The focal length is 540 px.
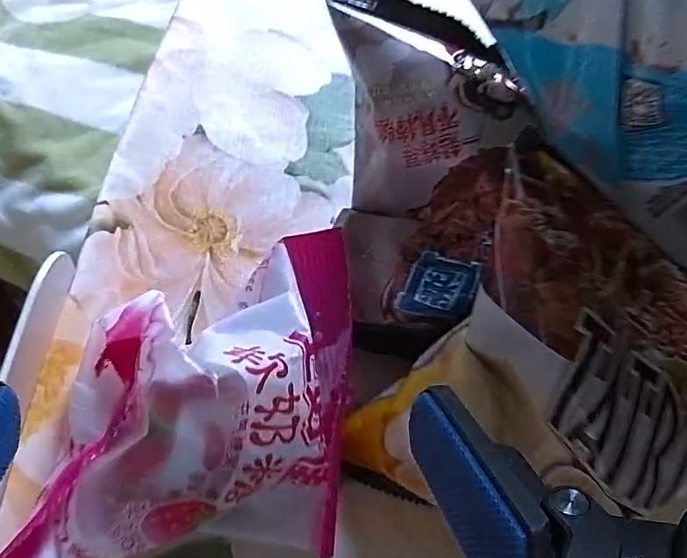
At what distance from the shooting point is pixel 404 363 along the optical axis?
0.194 m

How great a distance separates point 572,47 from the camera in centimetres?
11.6

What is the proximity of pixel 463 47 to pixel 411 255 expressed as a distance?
0.237ft

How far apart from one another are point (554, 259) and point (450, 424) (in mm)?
49

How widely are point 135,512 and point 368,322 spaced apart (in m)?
0.098

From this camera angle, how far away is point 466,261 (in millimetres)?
174

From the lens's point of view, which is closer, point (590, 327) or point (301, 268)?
point (590, 327)

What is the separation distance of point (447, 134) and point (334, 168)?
0.076 meters

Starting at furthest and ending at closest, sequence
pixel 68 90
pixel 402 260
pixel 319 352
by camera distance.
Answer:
pixel 68 90 → pixel 402 260 → pixel 319 352

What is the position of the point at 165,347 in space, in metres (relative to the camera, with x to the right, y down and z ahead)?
(-0.043, 0.017, 0.126)

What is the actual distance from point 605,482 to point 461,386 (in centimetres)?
5.0

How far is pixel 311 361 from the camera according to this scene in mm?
148

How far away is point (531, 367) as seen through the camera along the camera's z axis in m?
0.130

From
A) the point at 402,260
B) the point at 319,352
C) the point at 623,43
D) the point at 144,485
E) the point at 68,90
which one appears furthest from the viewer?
the point at 68,90

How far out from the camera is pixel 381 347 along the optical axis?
7.54 inches

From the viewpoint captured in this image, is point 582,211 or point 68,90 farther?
point 68,90

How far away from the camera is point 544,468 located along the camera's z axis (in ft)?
0.430

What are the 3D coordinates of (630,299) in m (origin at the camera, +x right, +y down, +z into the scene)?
(0.075, 0.006, 0.127)

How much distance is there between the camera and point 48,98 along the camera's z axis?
0.434 meters

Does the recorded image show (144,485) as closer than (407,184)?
Yes

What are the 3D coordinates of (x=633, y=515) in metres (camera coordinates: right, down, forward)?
(0.082, 0.063, 0.121)

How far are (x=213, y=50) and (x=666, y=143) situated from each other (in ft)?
0.675

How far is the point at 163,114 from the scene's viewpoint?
21.4 cm
